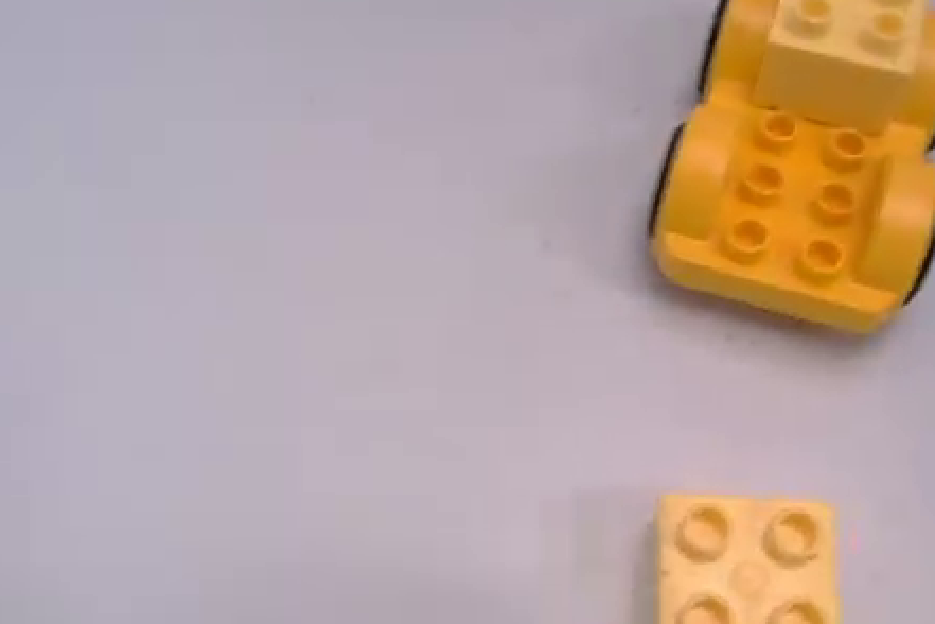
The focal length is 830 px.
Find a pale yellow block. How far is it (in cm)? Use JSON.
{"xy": [842, 43], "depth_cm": 17.7}
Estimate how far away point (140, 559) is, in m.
0.17
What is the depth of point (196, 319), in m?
0.19
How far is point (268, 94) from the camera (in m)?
0.22
